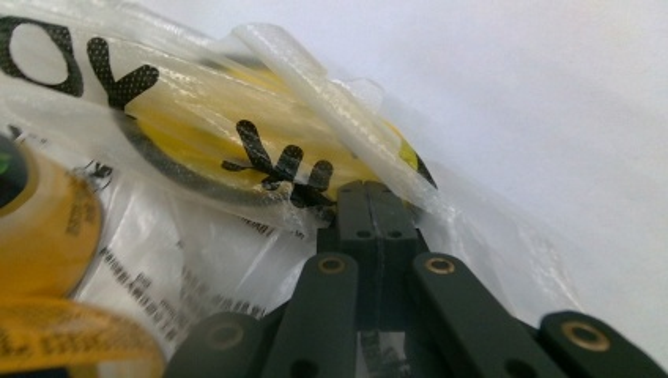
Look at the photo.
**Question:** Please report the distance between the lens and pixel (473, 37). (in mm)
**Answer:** Approx. 149mm

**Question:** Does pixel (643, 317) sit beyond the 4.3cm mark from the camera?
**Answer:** Yep

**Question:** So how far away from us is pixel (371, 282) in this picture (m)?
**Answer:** Approx. 0.080m

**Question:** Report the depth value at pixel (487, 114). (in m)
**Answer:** Approx. 0.131m

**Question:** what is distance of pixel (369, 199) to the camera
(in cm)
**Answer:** Approx. 9.7cm

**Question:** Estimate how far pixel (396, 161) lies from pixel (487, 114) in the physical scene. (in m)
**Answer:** Approx. 0.053m

